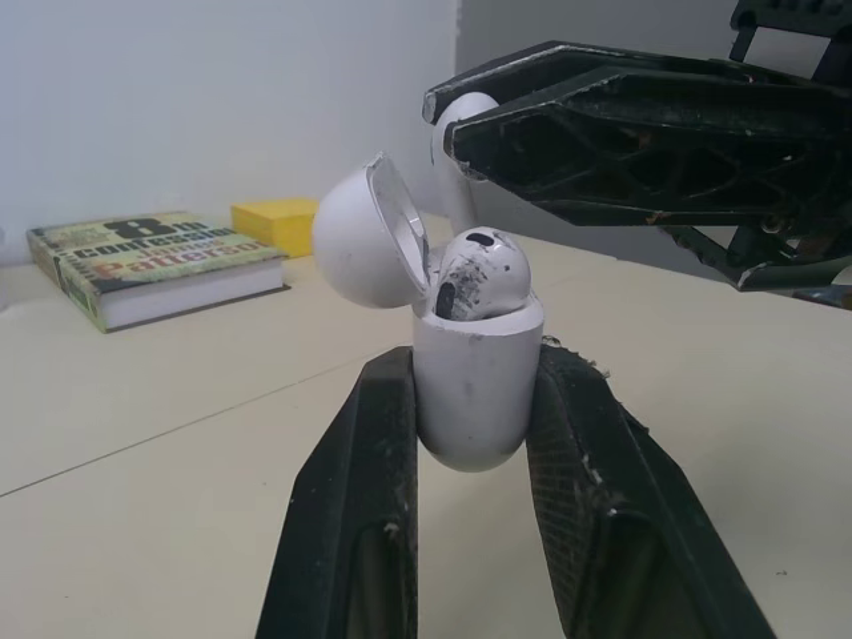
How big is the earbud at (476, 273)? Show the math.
True size ~ 1.4 cm
Edge pixels: (439, 273), (530, 273)
Size in pixels = 530 - 439 = 91 px
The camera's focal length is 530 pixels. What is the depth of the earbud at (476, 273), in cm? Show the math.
Depth = focal length * true size / size in pixels = 530 * 1.4 / 91 = 8.2 cm
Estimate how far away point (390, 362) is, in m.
0.083
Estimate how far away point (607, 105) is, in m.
0.084
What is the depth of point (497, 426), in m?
0.079
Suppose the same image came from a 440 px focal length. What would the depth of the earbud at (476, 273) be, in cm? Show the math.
Depth = focal length * true size / size in pixels = 440 * 1.4 / 91 = 6.8 cm
